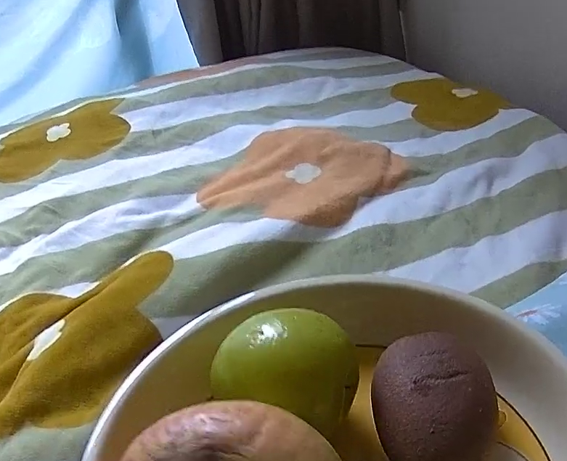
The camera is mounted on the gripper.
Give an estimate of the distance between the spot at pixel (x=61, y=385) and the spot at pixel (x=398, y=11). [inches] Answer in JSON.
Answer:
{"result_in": 49.8}
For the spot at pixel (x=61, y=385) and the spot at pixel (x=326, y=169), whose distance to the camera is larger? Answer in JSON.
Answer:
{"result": "spot at pixel (x=326, y=169)"}
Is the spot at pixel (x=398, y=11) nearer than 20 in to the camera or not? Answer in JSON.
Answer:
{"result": false}
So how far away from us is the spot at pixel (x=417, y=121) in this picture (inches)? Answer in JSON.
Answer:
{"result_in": 35.4}
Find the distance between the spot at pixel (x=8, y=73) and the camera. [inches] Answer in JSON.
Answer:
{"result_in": 48.8}
